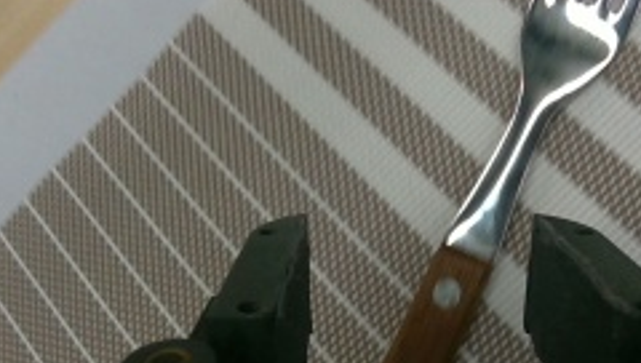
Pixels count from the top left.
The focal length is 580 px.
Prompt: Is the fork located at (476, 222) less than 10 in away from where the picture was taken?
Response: yes

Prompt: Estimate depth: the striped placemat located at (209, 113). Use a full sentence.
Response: The striped placemat located at (209, 113) lies at roughly 17.0 cm from the camera.

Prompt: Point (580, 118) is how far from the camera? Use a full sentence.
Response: Point (580, 118) lies at roughly 13.6 cm from the camera.

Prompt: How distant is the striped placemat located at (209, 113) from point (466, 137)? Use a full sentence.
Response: A string stretched from point (466, 137) to the striped placemat located at (209, 113) would measure 7.3 cm.

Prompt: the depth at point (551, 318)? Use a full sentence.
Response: From the viewpoint of this photo, point (551, 318) is 8.2 cm away.

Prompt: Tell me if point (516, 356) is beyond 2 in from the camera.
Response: yes

